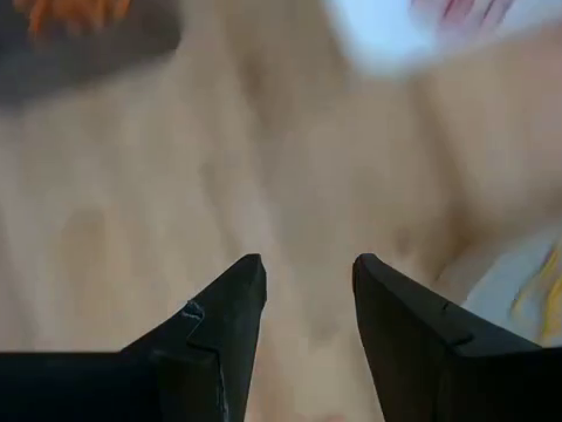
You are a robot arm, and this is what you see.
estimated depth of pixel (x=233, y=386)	2.7 inches
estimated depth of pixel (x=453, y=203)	10.5 inches
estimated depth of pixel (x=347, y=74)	10.8 inches
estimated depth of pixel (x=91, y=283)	12.1 inches
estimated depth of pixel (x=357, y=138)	10.8 inches
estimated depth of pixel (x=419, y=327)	2.7 inches
